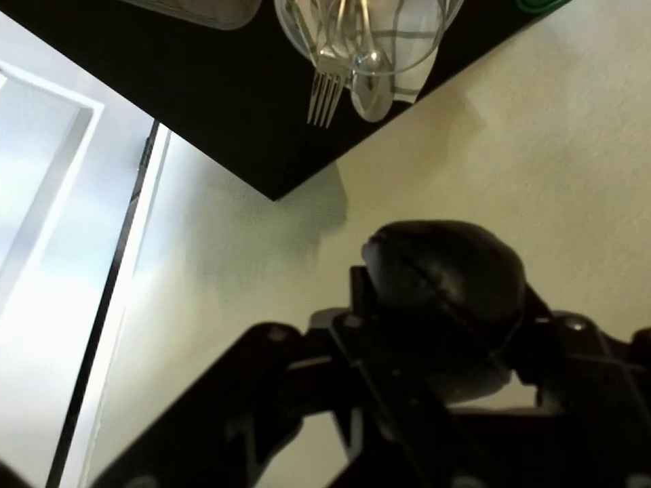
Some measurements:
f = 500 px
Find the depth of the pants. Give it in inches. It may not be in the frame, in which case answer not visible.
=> not visible
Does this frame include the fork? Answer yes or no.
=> yes
